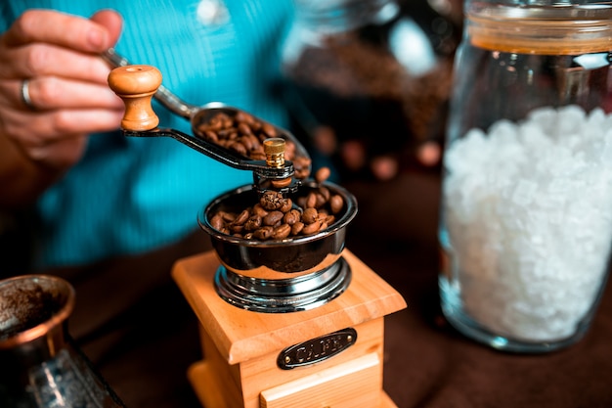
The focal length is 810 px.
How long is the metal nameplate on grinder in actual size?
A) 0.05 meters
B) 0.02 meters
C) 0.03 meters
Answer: A
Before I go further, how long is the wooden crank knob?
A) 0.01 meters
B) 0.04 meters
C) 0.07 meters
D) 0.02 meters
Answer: B
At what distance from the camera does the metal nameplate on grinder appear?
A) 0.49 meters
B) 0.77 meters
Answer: A
